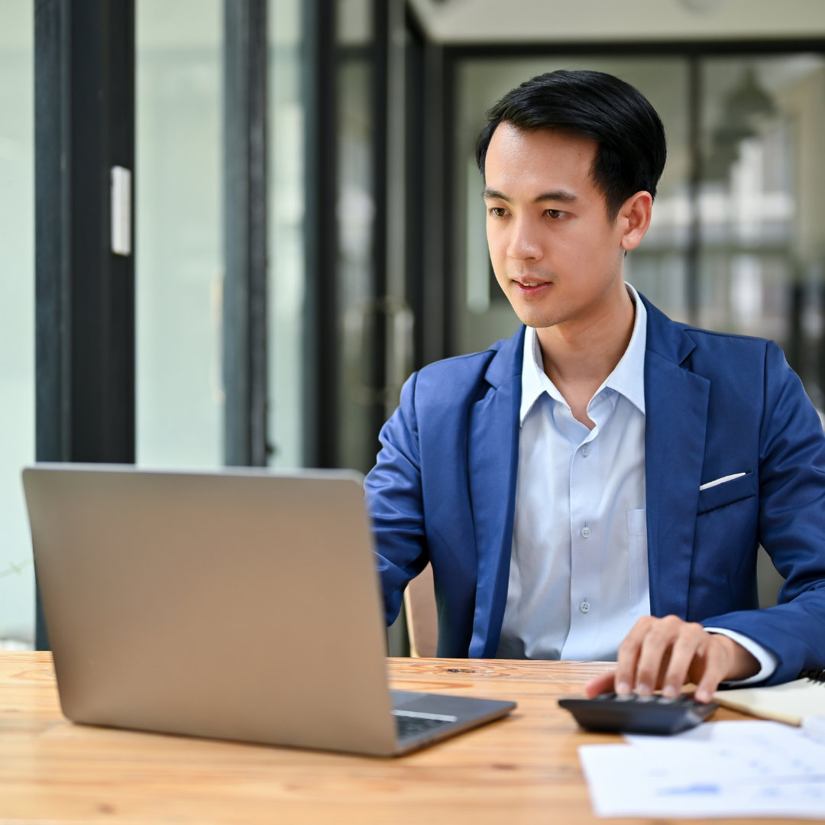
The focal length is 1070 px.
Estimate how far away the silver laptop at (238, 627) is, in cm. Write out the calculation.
Opposite edges: (58, 692), (513, 704)
Physical span ≈ 35.1 cm
Span in the image = sqrt((513 - 58)^2 + (704 - 692)^2) = 455 px
Depth = focal length * physical span / span in the image = 1070 * 35.1 / 455 = 82.5 cm
